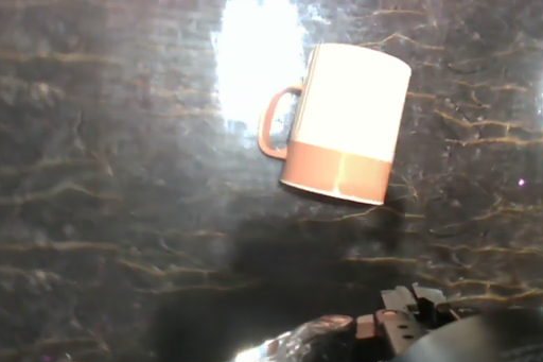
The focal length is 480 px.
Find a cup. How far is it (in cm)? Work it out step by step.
Pixel: (337, 152)
Endpoints: (315, 192), (346, 44)
Span in the image = √((346 - 315)² + (192 - 44)²) = 151 px
Physical span ≈ 10.6 cm
Distance = focal length × physical span / span in the image = 480 × 10.6 / 151 = 33.7 cm
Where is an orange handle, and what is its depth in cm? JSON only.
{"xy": [279, 153], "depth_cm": 39.2}
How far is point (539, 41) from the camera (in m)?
0.427
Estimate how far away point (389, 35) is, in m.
0.408
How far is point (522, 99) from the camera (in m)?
0.432
